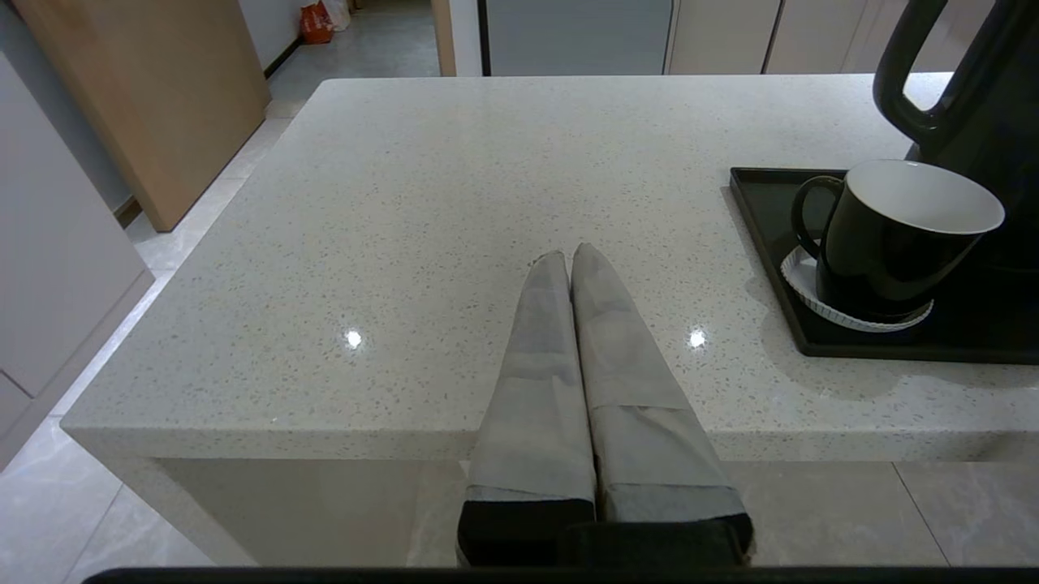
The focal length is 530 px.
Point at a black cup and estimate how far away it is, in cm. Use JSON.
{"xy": [914, 213], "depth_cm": 33.3}
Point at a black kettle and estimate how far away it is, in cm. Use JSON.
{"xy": [976, 132], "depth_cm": 37.8}
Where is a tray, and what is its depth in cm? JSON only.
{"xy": [979, 329], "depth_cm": 38.0}
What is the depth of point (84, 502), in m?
0.981
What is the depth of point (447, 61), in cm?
196.5
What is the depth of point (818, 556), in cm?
94.7
